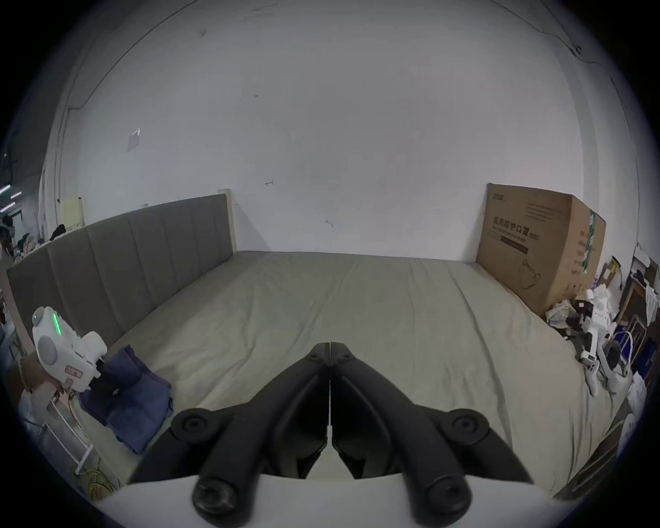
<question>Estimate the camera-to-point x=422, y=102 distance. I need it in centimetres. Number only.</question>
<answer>71.2</answer>
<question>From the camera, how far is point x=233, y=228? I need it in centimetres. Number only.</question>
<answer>107.0</answer>
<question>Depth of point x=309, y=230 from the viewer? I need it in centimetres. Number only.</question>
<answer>105.3</answer>
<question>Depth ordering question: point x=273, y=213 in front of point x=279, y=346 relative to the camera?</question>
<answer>No</answer>
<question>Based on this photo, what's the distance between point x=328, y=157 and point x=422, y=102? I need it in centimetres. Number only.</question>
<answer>60.5</answer>
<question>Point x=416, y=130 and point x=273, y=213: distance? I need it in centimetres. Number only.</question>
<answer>89.8</answer>
